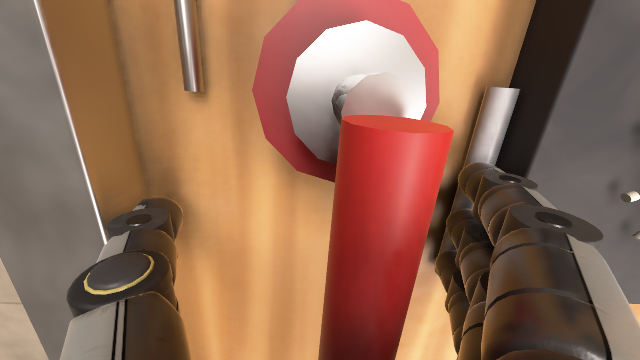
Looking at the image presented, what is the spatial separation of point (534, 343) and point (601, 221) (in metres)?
0.159

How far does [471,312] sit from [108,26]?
209 mm

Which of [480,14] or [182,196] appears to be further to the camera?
[182,196]

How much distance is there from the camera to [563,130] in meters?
0.126

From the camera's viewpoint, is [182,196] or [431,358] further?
[431,358]

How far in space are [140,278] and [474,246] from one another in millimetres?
139

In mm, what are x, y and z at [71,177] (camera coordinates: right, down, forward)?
(-120, -1, 124)

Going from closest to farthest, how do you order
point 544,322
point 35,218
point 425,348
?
point 544,322 < point 35,218 < point 425,348

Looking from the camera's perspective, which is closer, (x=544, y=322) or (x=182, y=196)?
(x=544, y=322)

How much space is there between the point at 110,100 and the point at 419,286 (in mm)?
239

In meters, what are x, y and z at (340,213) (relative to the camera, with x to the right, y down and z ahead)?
(0.004, 0.006, 0.045)

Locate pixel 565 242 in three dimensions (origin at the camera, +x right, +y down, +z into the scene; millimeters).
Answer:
(65, 17, 68)

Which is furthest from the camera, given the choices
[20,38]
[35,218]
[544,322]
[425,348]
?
[425,348]

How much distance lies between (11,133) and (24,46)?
0.132ft

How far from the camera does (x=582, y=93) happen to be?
0.392 ft

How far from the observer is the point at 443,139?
0.037 m

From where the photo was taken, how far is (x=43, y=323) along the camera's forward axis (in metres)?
0.158

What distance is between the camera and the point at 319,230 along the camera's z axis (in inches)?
7.27

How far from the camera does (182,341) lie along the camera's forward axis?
0.076m

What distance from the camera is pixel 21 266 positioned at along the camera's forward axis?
14.2 centimetres

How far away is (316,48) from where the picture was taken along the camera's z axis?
0.244 ft

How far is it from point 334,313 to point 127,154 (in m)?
0.157

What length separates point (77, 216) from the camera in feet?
0.431
